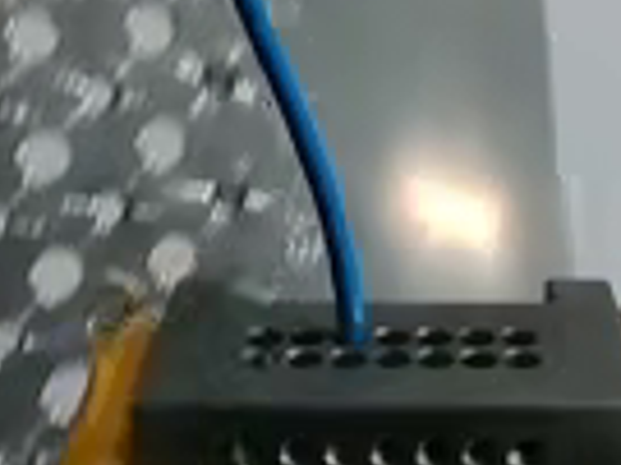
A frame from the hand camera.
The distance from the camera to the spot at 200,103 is 239 mm.
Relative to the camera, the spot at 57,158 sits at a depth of 235 mm.
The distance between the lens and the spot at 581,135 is 263 mm.
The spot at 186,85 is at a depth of 239 mm.
